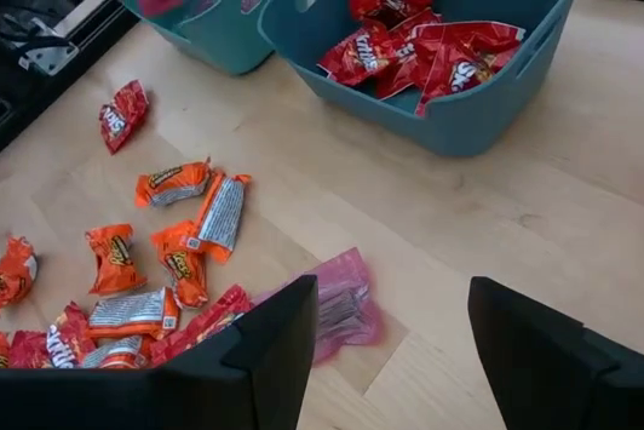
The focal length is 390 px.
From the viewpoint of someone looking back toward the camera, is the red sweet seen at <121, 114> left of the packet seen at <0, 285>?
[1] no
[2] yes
[2]
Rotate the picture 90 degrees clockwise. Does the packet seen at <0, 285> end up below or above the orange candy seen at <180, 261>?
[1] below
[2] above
[2]
